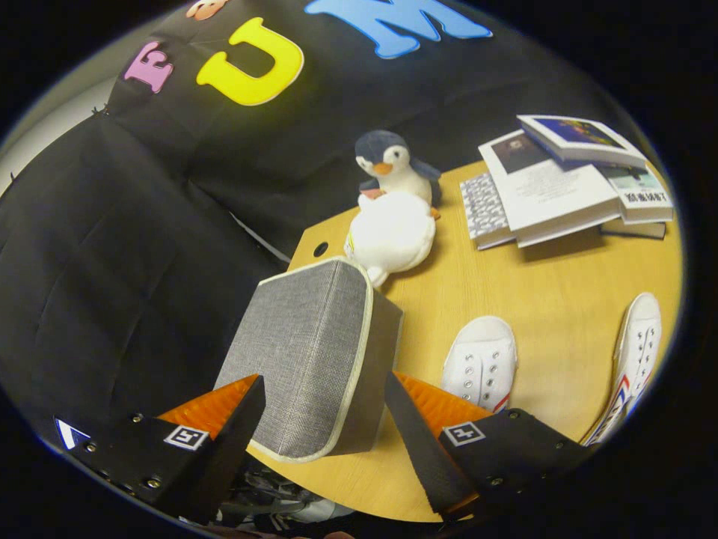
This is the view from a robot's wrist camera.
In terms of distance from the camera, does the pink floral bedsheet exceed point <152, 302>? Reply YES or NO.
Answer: There isn't a pink floral bedsheet in this view.
Which has the larger distance to the camera, point <209, 323> or point <238, 271>? Reply in plain English.
Answer: Depth comparison of point <209, 323> and point <238, 271>: the farther is point <238, 271>.
